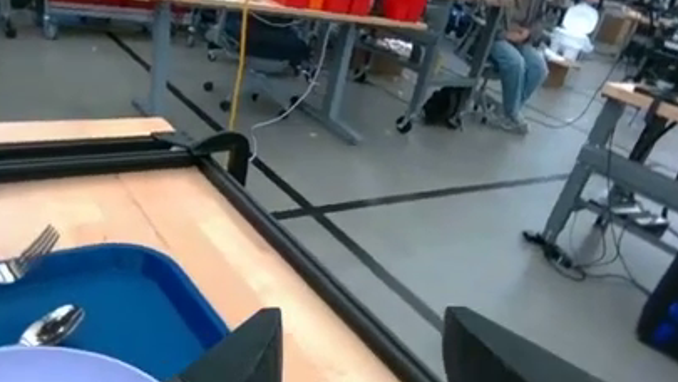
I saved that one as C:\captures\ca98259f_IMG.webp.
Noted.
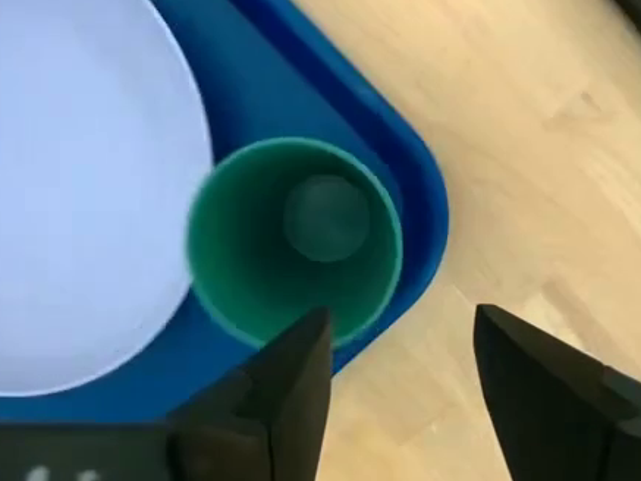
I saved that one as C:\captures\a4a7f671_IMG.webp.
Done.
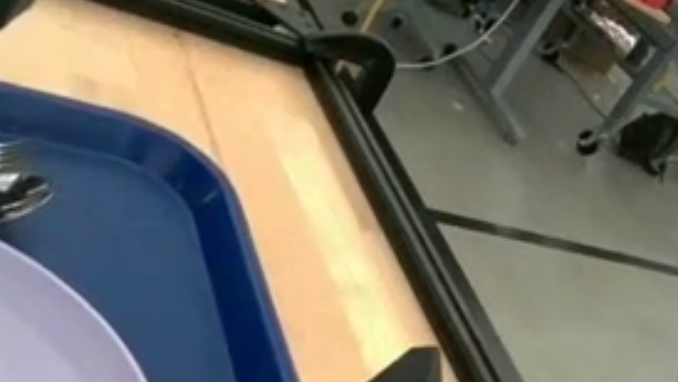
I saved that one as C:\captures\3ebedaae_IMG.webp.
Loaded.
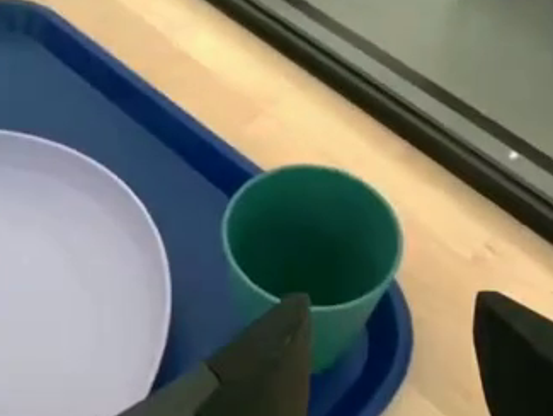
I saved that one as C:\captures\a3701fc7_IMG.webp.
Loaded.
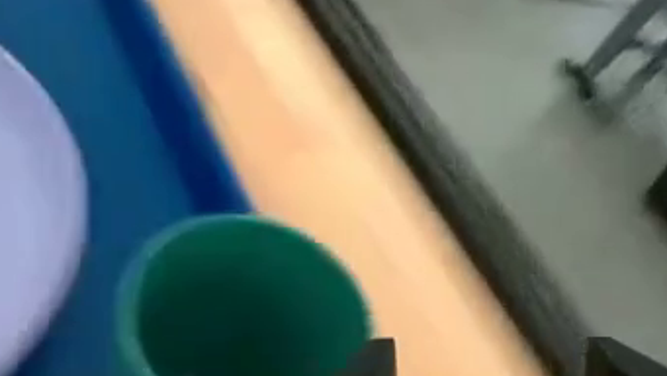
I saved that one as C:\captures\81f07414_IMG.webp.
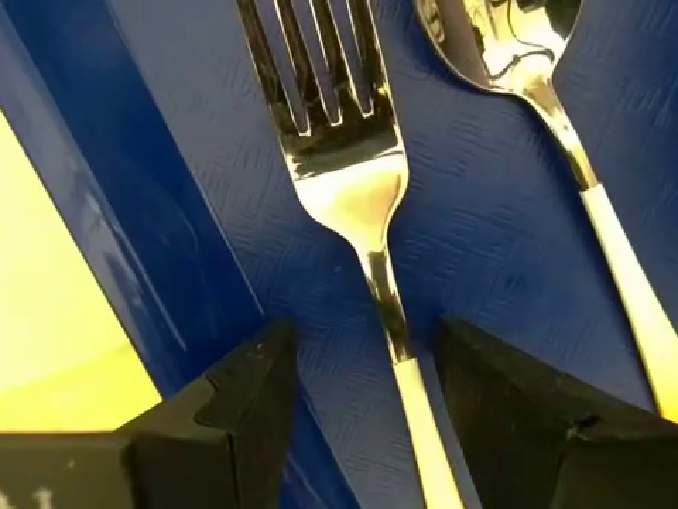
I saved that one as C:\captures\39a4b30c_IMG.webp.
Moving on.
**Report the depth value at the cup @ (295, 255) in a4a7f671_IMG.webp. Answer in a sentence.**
Looking through the camera, the cup @ (295, 255) in a4a7f671_IMG.webp is about 0.27 m away.

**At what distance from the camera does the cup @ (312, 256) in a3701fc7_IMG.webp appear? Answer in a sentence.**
The distance from the camera to the cup @ (312, 256) in a3701fc7_IMG.webp is 0.29 m.

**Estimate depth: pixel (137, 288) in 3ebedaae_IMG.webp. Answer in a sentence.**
The range from the camera to pixel (137, 288) in 3ebedaae_IMG.webp is 0.42 m.

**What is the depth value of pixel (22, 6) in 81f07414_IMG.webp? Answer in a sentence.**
The camera sees pixel (22, 6) in 81f07414_IMG.webp at a depth of 0.39 m.

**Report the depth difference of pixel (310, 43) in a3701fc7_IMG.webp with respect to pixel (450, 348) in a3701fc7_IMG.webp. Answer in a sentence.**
The front-to-back separation from pixel (450, 348) in a3701fc7_IMG.webp back to pixel (310, 43) in a3701fc7_IMG.webp is 0.16 m.

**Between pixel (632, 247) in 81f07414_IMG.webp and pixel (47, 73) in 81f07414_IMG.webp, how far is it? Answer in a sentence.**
Pixel (632, 247) in 81f07414_IMG.webp lies at a distance from pixel (47, 73) in 81f07414_IMG.webp of about 2.07 m.

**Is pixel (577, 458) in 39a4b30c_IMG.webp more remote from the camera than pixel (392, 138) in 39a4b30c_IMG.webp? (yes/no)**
No.

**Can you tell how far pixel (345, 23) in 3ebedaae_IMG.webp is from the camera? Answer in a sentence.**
In camera coordinates, pixel (345, 23) in 3ebedaae_IMG.webp has a depth of 3.35 m.

